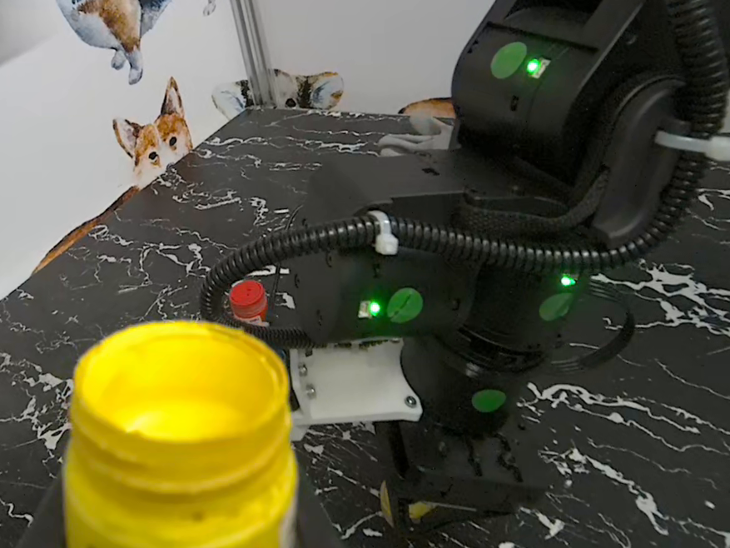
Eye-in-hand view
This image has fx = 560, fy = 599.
* **pixel (486, 538)–pixel (101, 319) distance (centimetres):** 39
* **camera range to pixel (486, 538) (centimetres):** 40
* **pixel (13, 344) range from camera (centimetres):** 55
* **camera depth of pixel (346, 43) (centimetres):** 90
* **pixel (535, 237) camera range (centimetres):** 22
